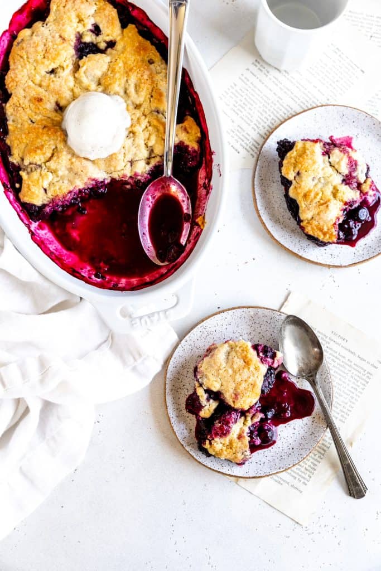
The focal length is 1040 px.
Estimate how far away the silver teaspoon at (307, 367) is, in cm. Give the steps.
Edge pixels: (293, 316), (350, 496)
Physical size parallel to the image plane ≈ 17.6 cm
Size in the image = √((350 − 293)² + (496 − 316)²) = 189 px
Depth = focal length × physical size ÷ size in the image = 1040 × 17.6 ÷ 189 = 96.8 cm
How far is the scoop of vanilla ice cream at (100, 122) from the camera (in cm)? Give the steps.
Edge pixels: (94, 91), (94, 160)
Physical size parallel to the image plane ≈ 6.0 cm
Size in the image = 160 − 91 = 69 px
Depth = focal length × physical size ÷ size in the image = 1040 × 6.0 ÷ 69 = 90.4 cm
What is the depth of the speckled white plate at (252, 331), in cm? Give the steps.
Edge pixels: (248, 307), (248, 478)
Physical size parallel to the image plane ≈ 16.0 cm
Size in the image = 478 − 307 = 171 px
Depth = focal length × physical size ÷ size in the image = 1040 × 16.0 ÷ 171 = 97.3 cm
